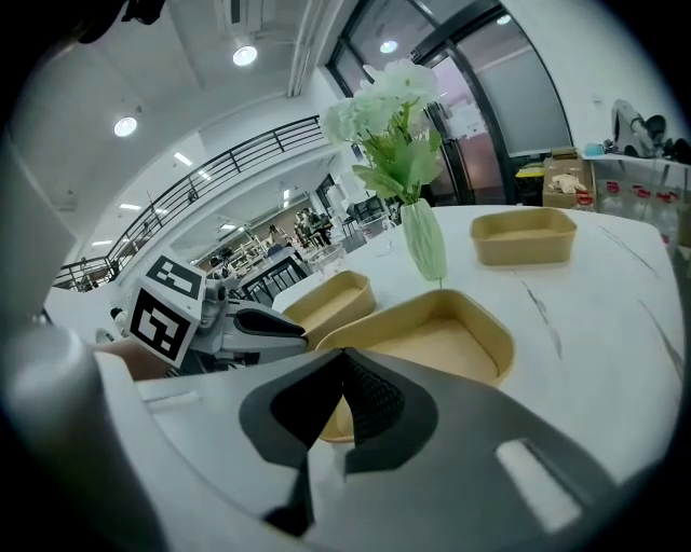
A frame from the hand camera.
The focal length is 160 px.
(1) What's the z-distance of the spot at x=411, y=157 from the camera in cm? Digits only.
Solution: 13.8
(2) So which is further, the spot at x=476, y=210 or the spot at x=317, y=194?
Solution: spot at x=317, y=194
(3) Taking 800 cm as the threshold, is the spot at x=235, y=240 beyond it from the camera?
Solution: No.
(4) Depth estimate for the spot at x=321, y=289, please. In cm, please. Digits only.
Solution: 32.9
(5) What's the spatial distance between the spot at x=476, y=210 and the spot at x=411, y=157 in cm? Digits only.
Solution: 41.6
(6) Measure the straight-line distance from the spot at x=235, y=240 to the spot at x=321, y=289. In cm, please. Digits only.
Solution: 585.1
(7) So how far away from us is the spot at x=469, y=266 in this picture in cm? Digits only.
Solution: 23.2
